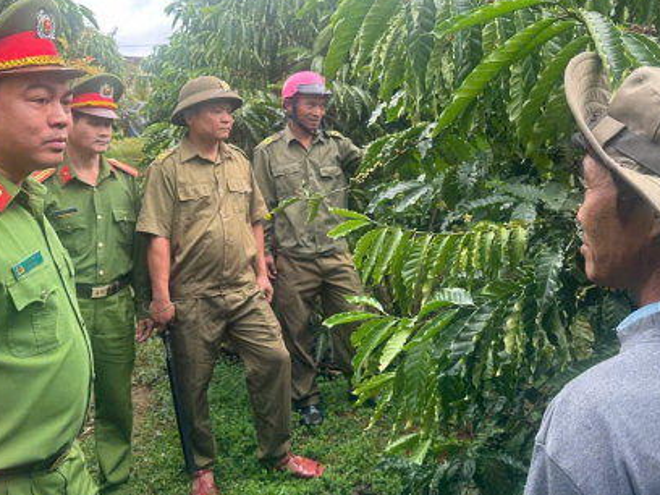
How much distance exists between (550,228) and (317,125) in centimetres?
291

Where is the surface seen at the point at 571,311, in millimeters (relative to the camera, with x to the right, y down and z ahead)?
(618, 163, 1808)

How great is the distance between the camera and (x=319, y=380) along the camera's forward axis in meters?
5.27

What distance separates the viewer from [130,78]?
15.9m

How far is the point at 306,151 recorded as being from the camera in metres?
4.70

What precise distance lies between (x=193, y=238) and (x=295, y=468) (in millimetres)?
1363

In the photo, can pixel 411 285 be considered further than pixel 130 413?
No

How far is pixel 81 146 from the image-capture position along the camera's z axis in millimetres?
3575

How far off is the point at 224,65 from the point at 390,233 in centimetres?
433

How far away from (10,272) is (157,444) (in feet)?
9.50

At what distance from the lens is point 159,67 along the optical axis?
9124mm

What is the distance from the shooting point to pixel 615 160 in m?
1.05

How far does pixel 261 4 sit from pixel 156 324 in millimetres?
2919

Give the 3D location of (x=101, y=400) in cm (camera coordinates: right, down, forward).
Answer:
(-114, 76, 362)

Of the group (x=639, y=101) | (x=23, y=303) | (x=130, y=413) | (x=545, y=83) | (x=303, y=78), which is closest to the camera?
(x=639, y=101)

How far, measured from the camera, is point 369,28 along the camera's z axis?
1593 millimetres

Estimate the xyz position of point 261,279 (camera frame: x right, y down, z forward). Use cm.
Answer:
(-40, 18, 420)

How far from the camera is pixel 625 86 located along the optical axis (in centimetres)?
107

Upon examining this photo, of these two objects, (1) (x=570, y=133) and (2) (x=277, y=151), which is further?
(2) (x=277, y=151)

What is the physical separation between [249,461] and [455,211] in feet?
7.81

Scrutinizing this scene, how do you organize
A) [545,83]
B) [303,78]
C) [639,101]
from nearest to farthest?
[639,101] < [545,83] < [303,78]

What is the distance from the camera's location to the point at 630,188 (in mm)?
1039

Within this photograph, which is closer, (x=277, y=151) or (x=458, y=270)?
(x=458, y=270)
